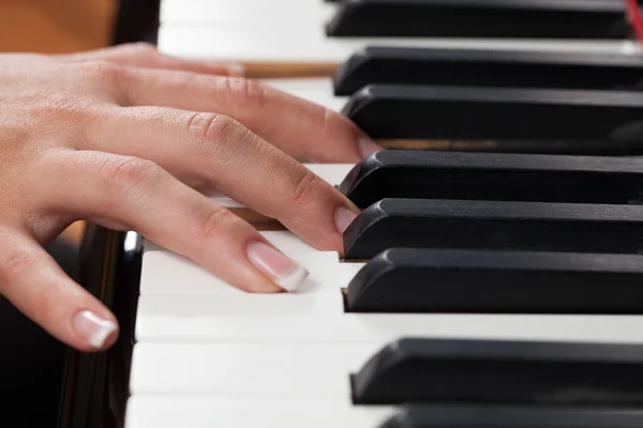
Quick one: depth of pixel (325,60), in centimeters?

roughly 39.7 cm

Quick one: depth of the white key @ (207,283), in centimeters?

roughly 31.6 cm

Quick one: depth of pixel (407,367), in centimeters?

roughly 28.6 cm

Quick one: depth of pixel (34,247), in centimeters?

roughly 32.1 cm

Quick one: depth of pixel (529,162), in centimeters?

roughly 34.1 cm

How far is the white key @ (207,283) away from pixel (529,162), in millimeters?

roughly 92 mm

